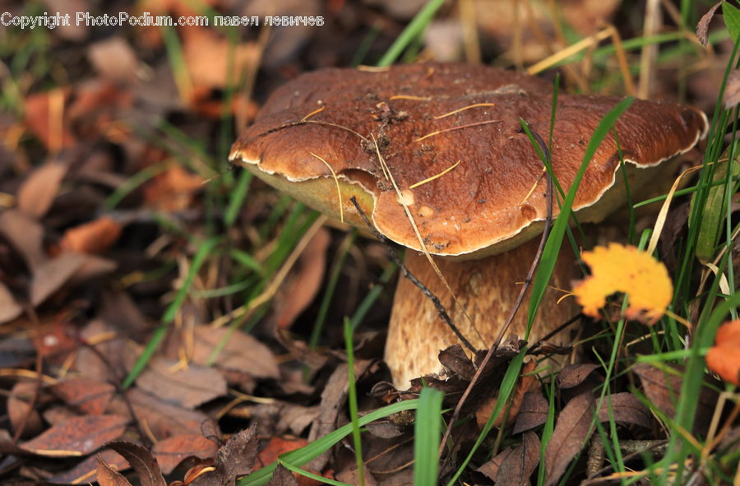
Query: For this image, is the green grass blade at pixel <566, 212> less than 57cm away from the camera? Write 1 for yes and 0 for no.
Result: 1
